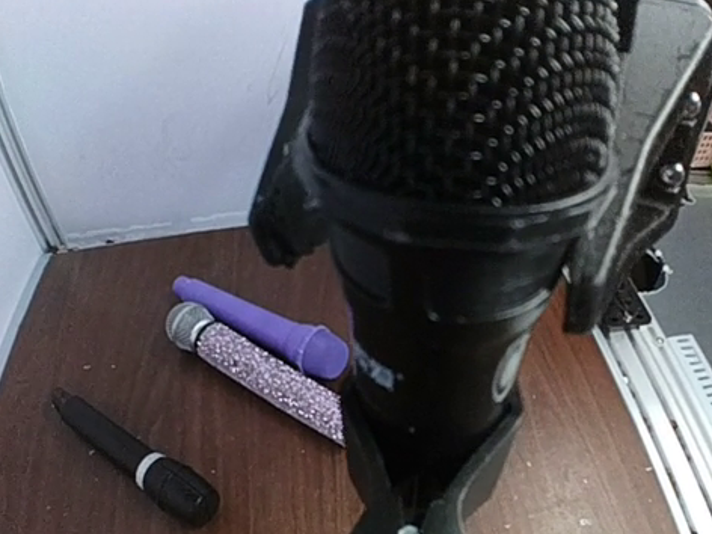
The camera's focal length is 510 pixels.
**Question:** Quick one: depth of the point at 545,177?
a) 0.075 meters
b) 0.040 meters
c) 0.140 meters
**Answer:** a

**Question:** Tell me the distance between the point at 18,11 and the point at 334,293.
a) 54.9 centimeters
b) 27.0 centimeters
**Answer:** a

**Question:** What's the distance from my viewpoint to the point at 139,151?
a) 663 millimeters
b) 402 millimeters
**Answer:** a

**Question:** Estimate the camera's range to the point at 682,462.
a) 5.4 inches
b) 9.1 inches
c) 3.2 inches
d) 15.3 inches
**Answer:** d

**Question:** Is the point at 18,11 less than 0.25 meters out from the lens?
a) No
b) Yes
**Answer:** a

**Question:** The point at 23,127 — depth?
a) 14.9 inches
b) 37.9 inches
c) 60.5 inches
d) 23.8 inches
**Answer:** d

